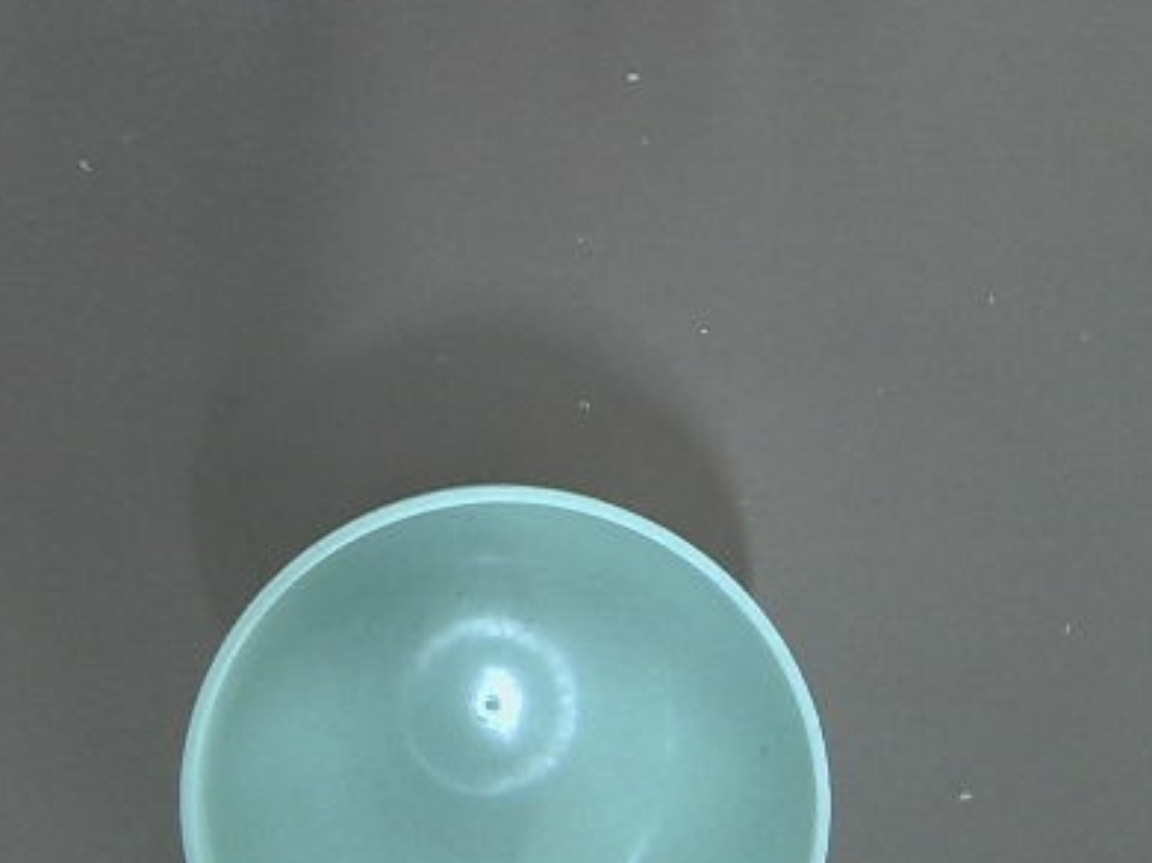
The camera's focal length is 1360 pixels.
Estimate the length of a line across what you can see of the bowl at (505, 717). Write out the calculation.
Actual size ≈ 13.0 cm
Edges: (192, 715), (814, 715)
Size in pixels = 814 - 192 = 622 px
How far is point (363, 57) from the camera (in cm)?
33.2
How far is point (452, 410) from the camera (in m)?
0.337
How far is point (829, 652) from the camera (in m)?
0.339
